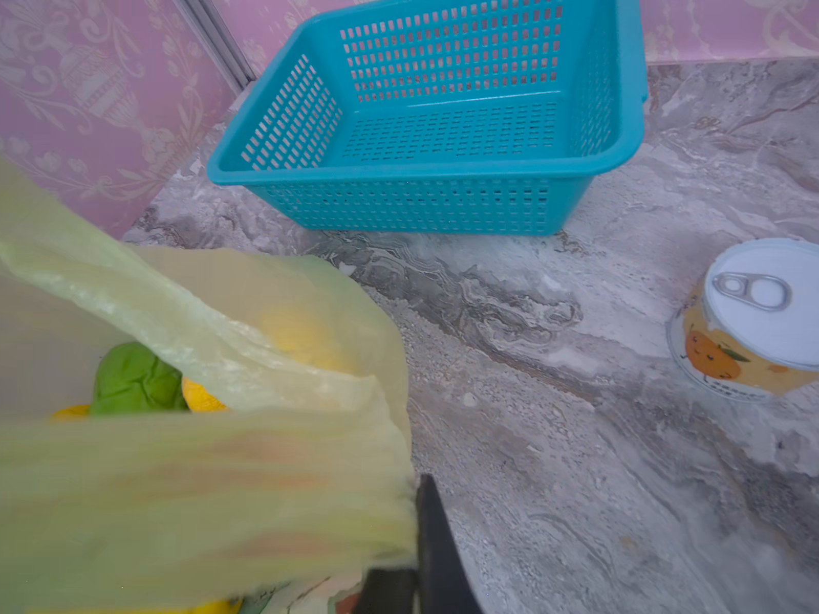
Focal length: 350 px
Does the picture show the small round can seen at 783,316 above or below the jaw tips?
In the picture, the small round can seen at 783,316 is above the jaw tips.
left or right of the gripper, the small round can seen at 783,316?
Right, that's it.
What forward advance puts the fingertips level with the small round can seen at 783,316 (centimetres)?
Approximately 9.6 cm.
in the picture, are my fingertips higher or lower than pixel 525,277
The fingertips are lower in the picture.
